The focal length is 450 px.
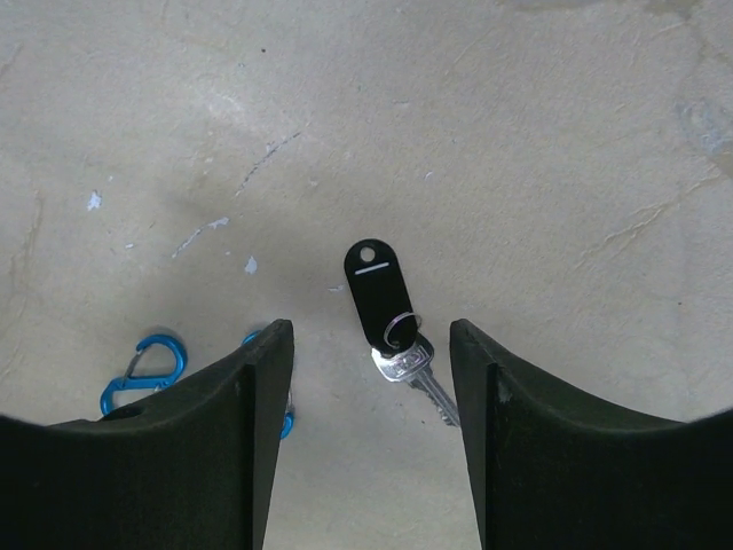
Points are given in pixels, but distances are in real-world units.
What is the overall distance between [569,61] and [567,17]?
0.59 inches

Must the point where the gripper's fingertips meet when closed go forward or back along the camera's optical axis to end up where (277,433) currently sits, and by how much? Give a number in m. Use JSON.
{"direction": "back", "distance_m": 0.024}

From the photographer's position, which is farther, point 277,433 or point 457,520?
point 457,520

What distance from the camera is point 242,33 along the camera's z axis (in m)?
0.17

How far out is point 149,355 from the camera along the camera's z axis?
0.655 ft

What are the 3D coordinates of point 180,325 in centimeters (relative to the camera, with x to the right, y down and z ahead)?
(-8.5, 2.0, 19.7)

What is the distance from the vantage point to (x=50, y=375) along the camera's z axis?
20.6 cm

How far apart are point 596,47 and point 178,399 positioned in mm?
178

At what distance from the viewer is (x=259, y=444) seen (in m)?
0.10

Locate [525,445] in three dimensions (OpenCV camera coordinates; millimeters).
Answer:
(26, 28, 76)

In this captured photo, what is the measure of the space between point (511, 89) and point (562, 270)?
0.239ft

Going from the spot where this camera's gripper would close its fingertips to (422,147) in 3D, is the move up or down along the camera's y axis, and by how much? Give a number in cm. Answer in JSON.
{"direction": "up", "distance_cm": 6.7}

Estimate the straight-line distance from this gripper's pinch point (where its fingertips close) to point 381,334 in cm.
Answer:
3.8

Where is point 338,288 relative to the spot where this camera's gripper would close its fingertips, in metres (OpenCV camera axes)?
(-0.014, -0.013, 0.039)

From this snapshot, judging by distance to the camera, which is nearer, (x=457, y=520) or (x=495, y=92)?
(x=495, y=92)

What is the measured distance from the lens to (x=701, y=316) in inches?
7.09

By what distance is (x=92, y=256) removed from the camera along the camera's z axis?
19.3 centimetres

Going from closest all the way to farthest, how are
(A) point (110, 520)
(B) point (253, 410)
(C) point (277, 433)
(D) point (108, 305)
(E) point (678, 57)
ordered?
1. (A) point (110, 520)
2. (B) point (253, 410)
3. (C) point (277, 433)
4. (E) point (678, 57)
5. (D) point (108, 305)

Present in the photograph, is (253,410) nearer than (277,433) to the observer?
Yes

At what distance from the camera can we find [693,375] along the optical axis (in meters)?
0.18

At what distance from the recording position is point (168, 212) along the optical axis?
7.33 inches

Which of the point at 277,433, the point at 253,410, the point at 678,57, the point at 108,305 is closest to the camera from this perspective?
the point at 253,410

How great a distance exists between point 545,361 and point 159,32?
7.98 inches

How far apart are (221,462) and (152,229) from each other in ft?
0.45

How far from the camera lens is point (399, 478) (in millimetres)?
205

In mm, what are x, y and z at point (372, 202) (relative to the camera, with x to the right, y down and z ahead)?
(-1, -31, 180)

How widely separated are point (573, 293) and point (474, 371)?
9.0 centimetres
